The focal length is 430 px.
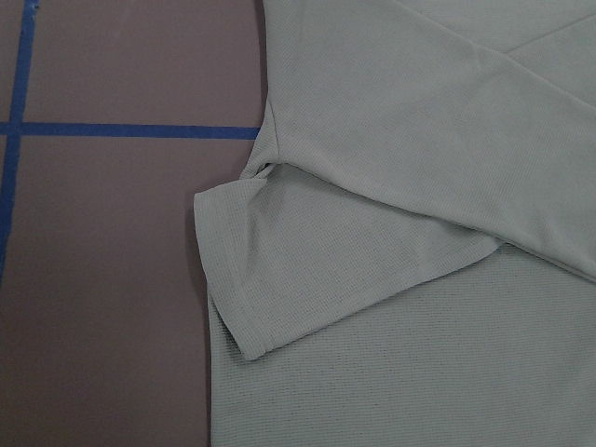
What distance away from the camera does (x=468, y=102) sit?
0.359 metres

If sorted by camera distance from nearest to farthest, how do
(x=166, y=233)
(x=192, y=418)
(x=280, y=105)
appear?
1. (x=192, y=418)
2. (x=166, y=233)
3. (x=280, y=105)

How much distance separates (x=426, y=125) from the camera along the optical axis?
13.74 inches

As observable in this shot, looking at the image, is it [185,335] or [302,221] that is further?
[302,221]

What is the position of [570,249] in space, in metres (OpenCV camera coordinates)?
(0.213, 0.018, 0.338)

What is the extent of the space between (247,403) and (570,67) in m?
0.390

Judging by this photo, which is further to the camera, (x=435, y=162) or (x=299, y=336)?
(x=435, y=162)

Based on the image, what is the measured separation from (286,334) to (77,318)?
138 millimetres

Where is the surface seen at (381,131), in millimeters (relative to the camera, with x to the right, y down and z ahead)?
(66, -75, 343)

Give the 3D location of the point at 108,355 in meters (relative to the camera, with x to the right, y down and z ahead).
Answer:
(-0.124, 0.084, 0.282)

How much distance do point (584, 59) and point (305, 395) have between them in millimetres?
378

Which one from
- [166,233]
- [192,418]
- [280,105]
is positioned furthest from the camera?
[280,105]

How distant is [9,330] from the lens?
0.278m

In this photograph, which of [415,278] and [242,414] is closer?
[242,414]

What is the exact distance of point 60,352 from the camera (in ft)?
0.914

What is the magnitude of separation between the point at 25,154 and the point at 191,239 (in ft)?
0.432

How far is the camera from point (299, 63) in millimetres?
349

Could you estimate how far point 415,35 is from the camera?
37.0 cm

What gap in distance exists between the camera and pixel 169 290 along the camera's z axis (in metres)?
0.296

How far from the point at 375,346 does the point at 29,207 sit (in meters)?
0.258

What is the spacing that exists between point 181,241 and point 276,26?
0.193 m

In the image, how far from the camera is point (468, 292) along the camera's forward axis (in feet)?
1.054

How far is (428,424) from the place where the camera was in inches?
11.65
